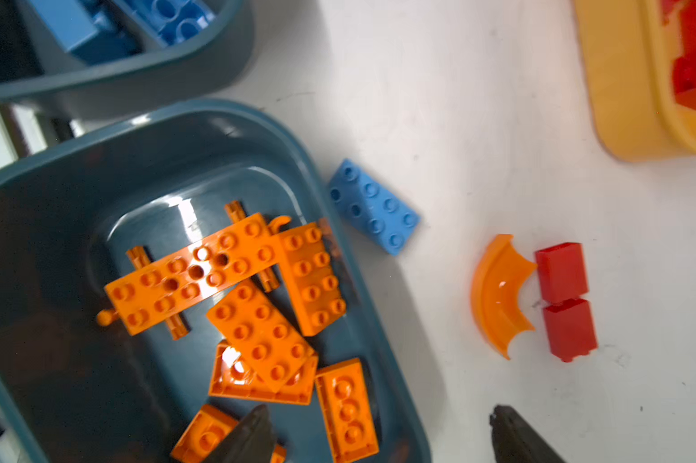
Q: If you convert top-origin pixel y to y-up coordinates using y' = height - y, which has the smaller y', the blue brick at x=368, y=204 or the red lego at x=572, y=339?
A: The red lego
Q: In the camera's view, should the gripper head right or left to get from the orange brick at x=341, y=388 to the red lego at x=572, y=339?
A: Right
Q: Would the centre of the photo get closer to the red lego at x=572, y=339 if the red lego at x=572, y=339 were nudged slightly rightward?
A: No
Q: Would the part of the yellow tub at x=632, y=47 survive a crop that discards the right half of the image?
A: No
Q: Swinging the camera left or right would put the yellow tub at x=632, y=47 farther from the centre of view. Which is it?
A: Left
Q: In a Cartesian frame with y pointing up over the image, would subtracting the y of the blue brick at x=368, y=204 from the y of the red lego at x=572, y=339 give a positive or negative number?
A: Negative
